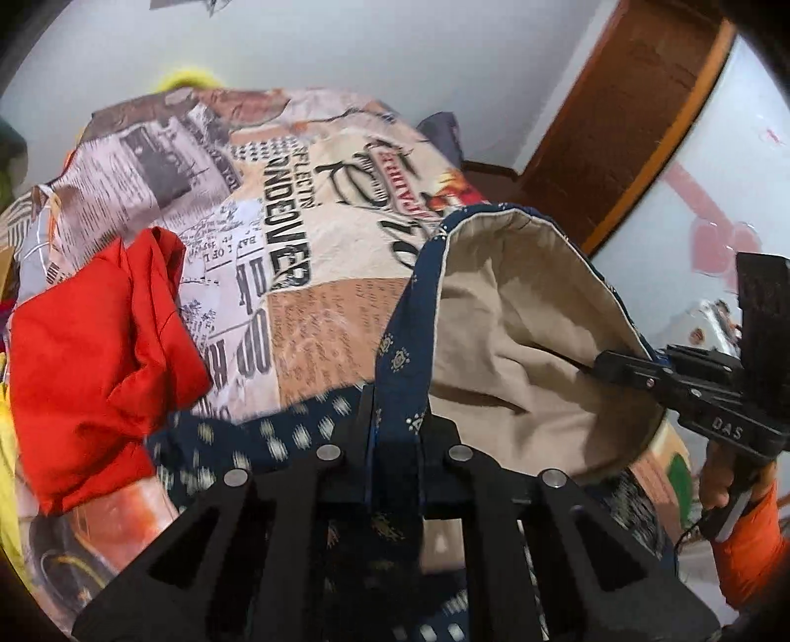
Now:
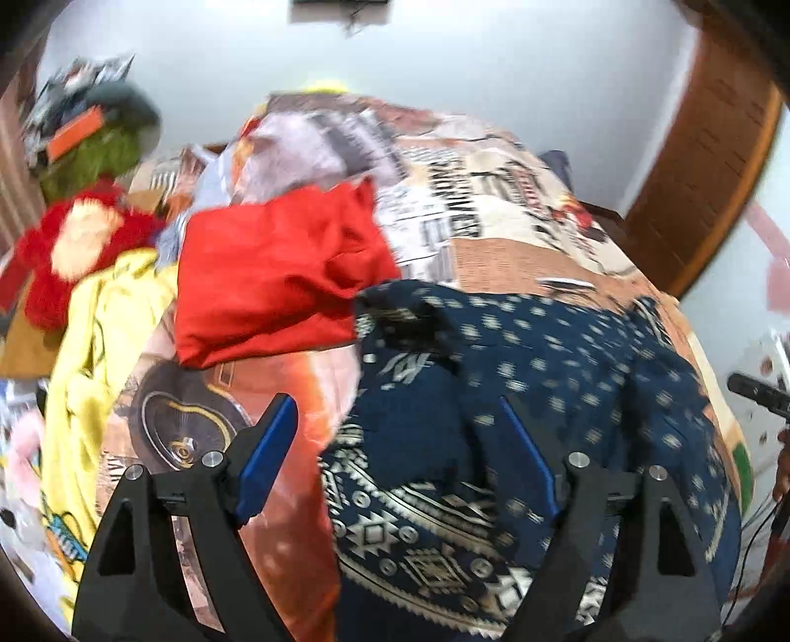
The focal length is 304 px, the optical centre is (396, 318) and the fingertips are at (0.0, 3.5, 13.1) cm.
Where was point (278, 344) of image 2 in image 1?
[109, 484]
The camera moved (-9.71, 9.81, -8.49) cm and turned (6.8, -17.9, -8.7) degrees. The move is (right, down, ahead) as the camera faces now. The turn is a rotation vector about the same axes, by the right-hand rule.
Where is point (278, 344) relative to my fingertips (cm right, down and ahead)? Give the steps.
Same point in image 1: (109, 484)
Lens distortion: too large to triangulate
Depth ≈ 27.4 cm
Right of the camera ≈ -11.3 cm
Down from the camera ≈ 2.6 cm
From the fingertips = (right, down, depth) - fingertips = (-11.3, 2.6, 27.4) - (0.0, 3.5, 13.1) = (-11.3, -0.9, 14.3) cm
Between the fingers? no
